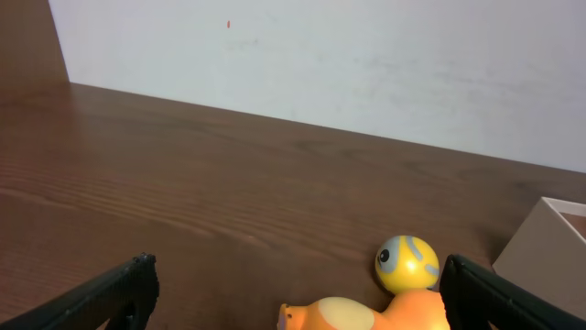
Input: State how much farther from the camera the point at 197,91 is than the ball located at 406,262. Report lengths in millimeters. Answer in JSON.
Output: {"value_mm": 358}
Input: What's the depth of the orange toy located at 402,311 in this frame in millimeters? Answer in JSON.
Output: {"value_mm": 218}
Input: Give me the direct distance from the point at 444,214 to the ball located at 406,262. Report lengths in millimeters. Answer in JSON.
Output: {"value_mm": 191}
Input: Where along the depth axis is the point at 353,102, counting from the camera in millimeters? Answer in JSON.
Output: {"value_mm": 584}
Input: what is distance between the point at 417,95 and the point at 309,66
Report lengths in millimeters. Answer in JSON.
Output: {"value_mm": 212}
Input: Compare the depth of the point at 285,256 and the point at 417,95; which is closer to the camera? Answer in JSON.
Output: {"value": "point at 285,256"}
